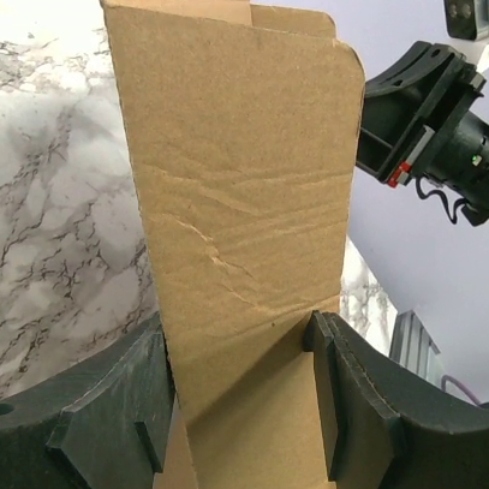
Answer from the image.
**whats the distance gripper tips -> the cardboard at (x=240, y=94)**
7.2 centimeters.

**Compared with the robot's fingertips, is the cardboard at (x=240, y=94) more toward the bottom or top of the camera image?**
Top.

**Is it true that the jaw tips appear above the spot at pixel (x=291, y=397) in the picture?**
Yes.

